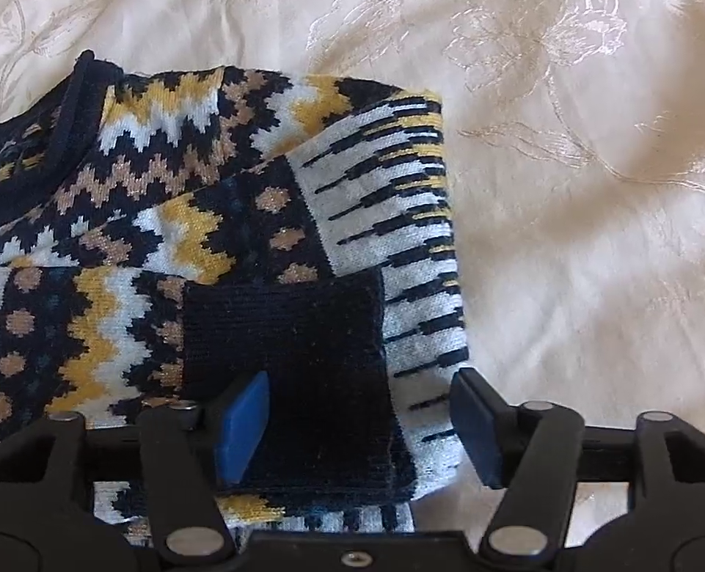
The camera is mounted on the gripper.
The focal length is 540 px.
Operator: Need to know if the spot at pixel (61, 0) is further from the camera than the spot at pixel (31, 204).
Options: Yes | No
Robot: Yes
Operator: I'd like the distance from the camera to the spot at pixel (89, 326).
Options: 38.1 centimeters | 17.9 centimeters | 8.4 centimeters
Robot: 17.9 centimeters
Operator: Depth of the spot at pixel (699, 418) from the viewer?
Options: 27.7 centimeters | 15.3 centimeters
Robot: 15.3 centimeters
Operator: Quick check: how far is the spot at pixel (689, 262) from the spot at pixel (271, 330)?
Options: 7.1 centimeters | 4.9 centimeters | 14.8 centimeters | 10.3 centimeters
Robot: 14.8 centimeters
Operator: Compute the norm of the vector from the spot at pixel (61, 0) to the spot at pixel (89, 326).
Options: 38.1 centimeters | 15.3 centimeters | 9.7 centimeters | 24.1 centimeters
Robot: 24.1 centimeters
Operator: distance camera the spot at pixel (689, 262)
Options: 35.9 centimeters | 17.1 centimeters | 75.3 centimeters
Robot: 17.1 centimeters
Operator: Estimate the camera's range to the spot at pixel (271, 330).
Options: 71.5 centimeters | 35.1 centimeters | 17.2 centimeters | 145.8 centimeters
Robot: 17.2 centimeters
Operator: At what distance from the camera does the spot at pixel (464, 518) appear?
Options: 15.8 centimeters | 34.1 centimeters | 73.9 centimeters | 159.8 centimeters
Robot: 15.8 centimeters
